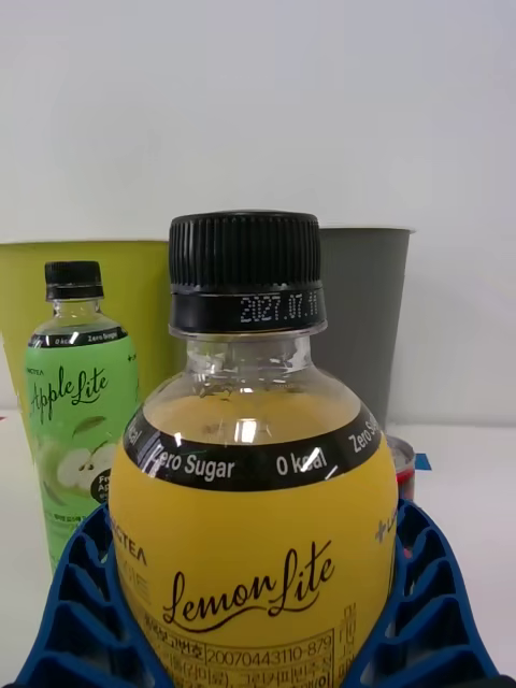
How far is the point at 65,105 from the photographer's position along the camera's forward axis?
0.510 metres

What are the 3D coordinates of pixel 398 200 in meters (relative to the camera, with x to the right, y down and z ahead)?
(0.161, -0.164, 0.477)

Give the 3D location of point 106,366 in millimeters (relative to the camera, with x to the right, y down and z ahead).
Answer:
(-84, 12, 237)

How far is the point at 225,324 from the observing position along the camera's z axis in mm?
88

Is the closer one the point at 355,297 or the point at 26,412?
the point at 355,297

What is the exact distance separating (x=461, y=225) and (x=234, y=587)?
49.3cm

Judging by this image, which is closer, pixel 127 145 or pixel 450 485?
pixel 450 485

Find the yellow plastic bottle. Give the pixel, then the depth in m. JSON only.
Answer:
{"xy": [252, 539], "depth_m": 0.078}

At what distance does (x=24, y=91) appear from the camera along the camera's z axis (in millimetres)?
513

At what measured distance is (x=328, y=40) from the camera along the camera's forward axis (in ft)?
1.470

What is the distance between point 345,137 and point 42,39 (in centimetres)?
37.7

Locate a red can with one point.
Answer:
[402,462]

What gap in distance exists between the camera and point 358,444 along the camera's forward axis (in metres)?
0.091

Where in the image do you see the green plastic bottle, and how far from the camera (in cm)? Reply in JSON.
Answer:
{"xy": [82, 431], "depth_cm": 23.3}

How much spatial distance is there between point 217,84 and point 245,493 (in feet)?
1.691

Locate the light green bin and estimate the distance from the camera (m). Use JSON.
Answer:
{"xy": [140, 278], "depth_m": 0.406}

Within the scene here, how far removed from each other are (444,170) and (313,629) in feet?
1.622

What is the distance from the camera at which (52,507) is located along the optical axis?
243 millimetres

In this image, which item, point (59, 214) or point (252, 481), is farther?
point (59, 214)

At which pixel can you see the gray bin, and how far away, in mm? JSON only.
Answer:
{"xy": [367, 312], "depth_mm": 346}

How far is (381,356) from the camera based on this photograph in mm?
376

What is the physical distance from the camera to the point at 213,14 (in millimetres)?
460
